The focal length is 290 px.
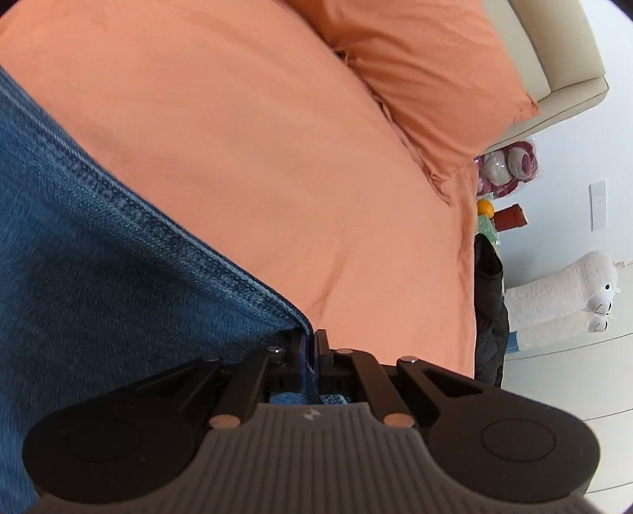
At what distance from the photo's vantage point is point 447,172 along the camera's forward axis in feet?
1.73

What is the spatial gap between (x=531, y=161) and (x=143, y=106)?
42.57 inches

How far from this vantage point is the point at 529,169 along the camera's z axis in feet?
2.53

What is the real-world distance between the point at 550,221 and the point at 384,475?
4.745 feet

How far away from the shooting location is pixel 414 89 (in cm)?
40.9

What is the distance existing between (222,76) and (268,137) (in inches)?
2.94

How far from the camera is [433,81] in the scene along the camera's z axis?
0.39 meters

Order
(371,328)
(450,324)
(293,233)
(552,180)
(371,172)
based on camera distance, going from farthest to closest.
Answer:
(552,180)
(450,324)
(371,172)
(371,328)
(293,233)

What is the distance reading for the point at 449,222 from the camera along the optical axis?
21.21 inches

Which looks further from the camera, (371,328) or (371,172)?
(371,172)

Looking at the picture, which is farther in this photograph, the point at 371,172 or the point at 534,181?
the point at 534,181

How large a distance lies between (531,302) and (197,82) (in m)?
1.26

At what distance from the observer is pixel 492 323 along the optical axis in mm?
544

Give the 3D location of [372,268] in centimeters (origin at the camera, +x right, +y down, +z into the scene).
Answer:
(5.7, 0.1, 29.5)

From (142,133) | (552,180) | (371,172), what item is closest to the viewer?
(142,133)

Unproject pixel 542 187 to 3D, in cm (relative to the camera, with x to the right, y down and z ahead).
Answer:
(89.9, -31.9, 87.3)

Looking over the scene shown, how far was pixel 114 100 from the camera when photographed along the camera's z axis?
139 millimetres

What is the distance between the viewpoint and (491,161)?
81.8 centimetres

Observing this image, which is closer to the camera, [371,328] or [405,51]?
[371,328]

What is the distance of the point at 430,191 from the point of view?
0.51m

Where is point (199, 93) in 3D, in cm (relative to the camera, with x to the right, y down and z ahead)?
(-9.3, -13.9, 19.0)

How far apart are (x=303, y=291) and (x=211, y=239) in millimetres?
81

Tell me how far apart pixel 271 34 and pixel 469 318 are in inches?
20.69
